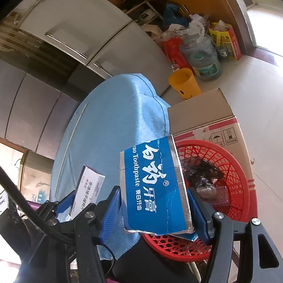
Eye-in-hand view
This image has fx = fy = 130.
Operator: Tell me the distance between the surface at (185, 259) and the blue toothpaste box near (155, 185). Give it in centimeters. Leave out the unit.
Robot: 19.1
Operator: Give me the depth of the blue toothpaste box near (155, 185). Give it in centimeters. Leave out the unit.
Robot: 10.1
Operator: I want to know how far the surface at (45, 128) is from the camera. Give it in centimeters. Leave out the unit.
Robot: 84.9
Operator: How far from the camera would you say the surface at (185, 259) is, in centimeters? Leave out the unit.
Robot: 15.7
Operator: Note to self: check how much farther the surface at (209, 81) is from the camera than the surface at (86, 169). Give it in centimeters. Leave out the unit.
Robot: 72.4
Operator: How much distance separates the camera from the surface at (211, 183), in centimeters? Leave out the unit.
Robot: 24.6
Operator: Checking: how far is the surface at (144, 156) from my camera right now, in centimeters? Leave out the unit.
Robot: 12.1
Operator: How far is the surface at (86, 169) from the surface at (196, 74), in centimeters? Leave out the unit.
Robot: 118.8
